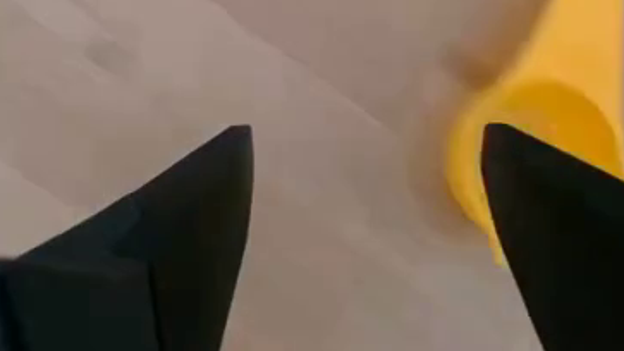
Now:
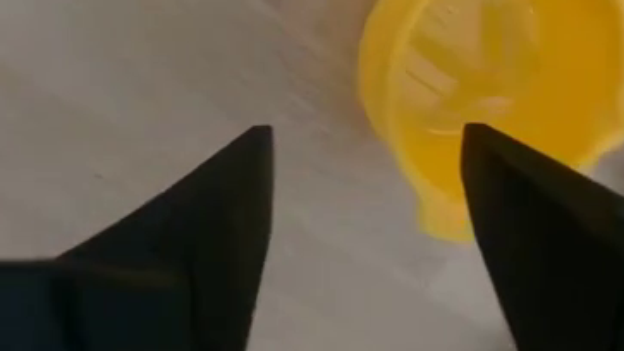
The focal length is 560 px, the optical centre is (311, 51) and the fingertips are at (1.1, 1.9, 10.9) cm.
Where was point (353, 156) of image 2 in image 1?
[452, 234]
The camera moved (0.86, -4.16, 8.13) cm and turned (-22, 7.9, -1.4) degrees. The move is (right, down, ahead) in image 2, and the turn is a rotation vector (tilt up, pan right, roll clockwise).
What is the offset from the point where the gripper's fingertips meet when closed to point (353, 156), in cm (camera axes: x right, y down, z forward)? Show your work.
In image 1: (452, 234)
Lens distortion: small
Corrected for the turn = (452, 234) rotated by (22, -7.9, 1.4) degrees = (365, 13)
Parallax in y = 13 - 156 = -143 px
Pixels from centre = 13 - 51 = -38 px
Depth = (focal length × move down - pixels from centre × move ahead) / parallax = (560 × (-4.16) - (-38) × 8.13) / (-143) = (-2329.6 - (-308.94)) / (-143) = -2020.66 / (-143) = 14.1 cm
Right of the camera = (x - centre x) × depth / focal length = (353 - 311) × 14.1 / 560 = 1.1 cm
Down from the camera = (y - centre y) × depth / focal length = (156 - 51) × 14.1 / 560 = 2.6 cm
Offset = (right, down, depth) - fingertips = (1.1, 2.6, 14.1) - (1.1, 1.9, 10.9) = (0.0, 0.7, 3.2) cm
Between the fingers? no
